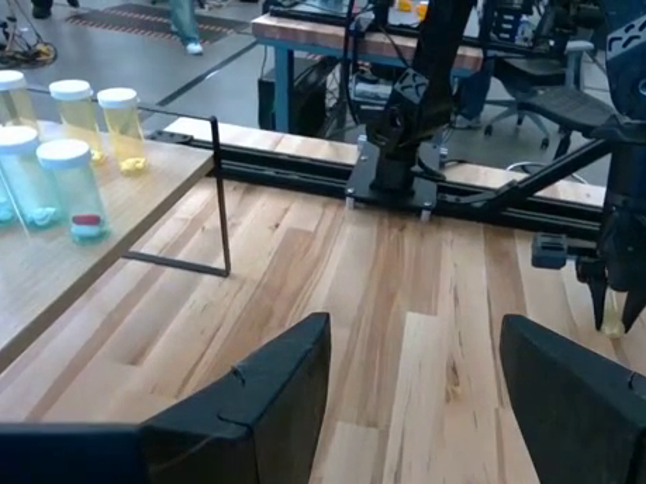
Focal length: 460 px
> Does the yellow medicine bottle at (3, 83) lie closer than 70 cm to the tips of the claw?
yes
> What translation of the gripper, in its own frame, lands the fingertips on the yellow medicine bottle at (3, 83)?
29.2 cm to the left; 6.2 cm up; 26.0 cm forward
